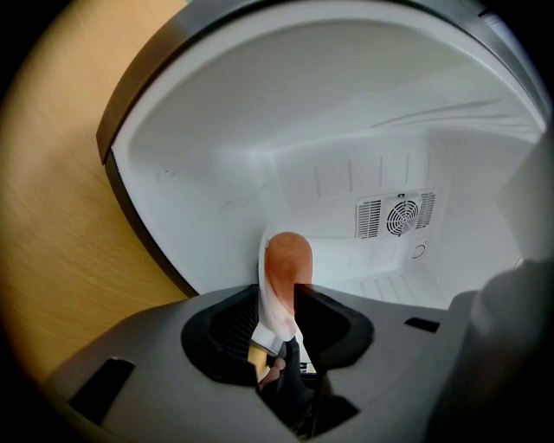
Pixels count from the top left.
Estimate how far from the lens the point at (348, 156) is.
19.4 cm
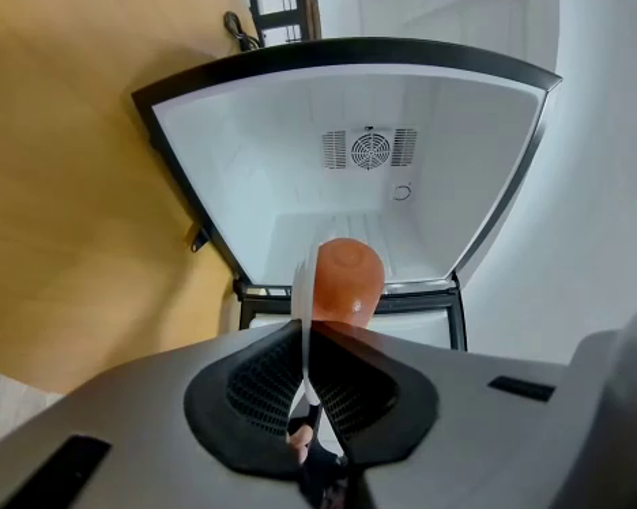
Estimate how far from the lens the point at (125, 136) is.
14.7 cm
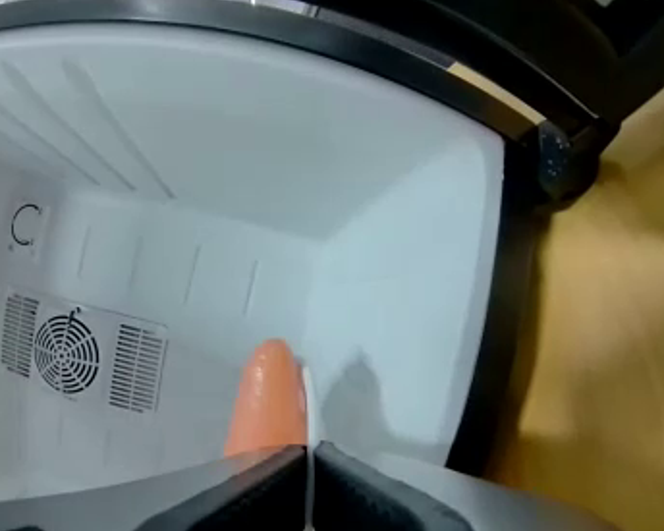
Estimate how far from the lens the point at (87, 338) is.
23.7 cm
